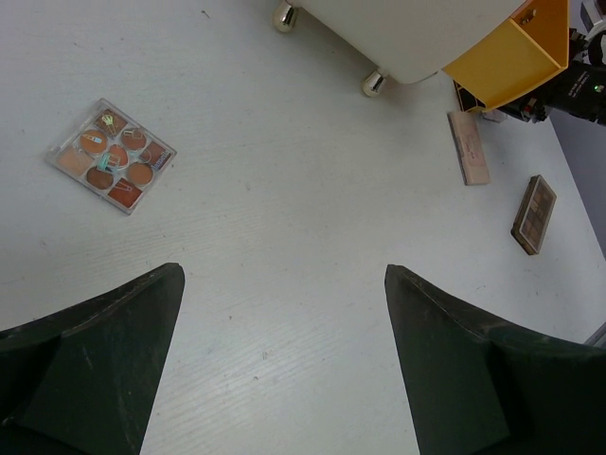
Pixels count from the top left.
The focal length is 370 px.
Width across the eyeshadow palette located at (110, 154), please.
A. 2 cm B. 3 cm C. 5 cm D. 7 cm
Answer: D.
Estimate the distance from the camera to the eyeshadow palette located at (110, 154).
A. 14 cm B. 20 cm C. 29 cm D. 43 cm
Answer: C.
